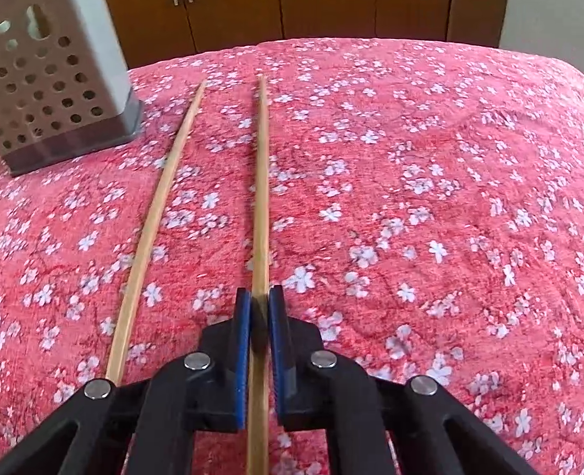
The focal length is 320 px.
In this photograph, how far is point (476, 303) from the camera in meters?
0.126

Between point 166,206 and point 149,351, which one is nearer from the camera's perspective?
point 149,351

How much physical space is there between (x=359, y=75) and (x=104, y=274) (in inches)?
9.52

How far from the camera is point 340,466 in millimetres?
46

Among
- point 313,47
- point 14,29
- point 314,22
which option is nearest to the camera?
point 14,29

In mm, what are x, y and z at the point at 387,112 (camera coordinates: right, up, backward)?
(70, 88, -214)

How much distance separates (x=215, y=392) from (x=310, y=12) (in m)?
1.440

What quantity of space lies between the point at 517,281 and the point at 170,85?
296 millimetres

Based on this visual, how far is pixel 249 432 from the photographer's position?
10.2 centimetres

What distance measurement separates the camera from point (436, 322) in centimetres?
12.4

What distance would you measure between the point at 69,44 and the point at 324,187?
17.9 centimetres

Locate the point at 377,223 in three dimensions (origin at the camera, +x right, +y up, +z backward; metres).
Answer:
(0.042, 0.006, -0.156)

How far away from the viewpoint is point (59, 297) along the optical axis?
0.442ft

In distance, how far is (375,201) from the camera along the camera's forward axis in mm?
165

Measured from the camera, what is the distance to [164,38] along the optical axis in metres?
1.104

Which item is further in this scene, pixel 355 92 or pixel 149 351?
pixel 355 92

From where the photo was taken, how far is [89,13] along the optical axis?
0.132m

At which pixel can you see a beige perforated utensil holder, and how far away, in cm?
(40,84), 14.9 cm
